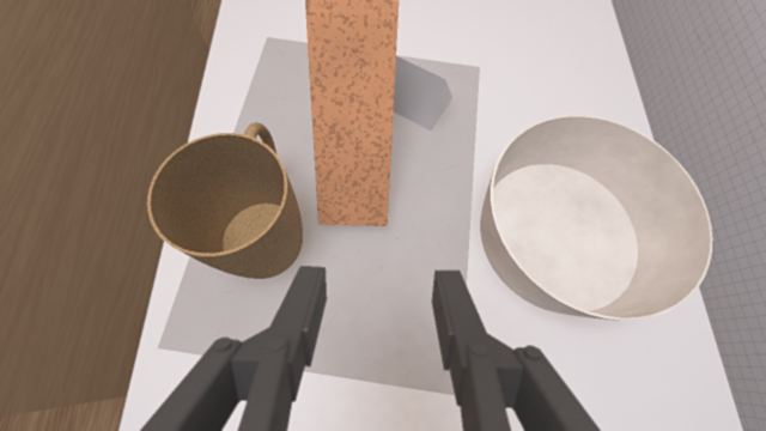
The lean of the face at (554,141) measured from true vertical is 10°.
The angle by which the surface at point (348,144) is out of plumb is 39°.
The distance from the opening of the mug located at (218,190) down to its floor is 11.3 cm.
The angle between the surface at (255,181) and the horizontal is 85°.
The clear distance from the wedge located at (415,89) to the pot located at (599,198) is 8.5 cm.
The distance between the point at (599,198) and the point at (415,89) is 23.2 cm.
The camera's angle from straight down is 21°.
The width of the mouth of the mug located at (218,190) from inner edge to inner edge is 9.2 cm.
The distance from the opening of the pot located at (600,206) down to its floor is 7.2 cm.
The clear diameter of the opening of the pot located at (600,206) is 18.6 cm.
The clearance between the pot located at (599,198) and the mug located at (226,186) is 16.3 cm.
